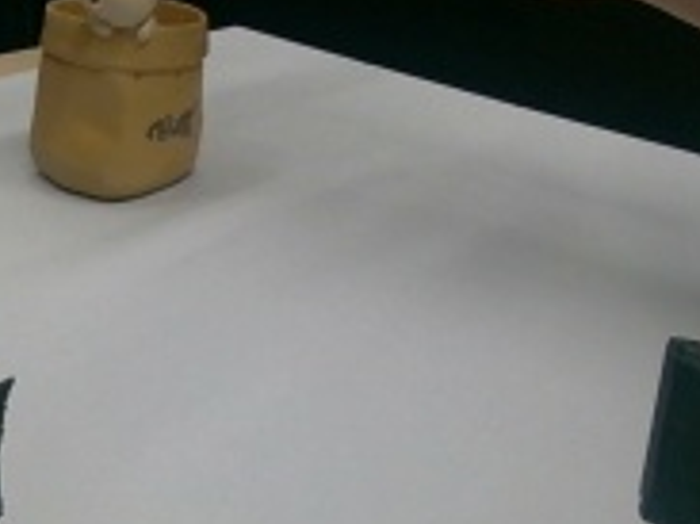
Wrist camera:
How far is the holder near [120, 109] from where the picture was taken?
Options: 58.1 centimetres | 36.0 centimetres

36.0 centimetres

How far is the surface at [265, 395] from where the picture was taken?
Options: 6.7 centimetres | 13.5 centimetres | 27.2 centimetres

27.2 centimetres

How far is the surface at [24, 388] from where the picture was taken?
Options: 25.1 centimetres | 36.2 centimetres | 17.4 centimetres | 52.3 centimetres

25.1 centimetres

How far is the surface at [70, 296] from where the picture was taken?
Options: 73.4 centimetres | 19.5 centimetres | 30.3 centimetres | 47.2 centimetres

30.3 centimetres

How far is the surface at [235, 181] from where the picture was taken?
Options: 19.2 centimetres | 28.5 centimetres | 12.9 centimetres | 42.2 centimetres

42.2 centimetres

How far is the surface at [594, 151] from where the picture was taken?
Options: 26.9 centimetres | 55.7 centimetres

55.7 centimetres

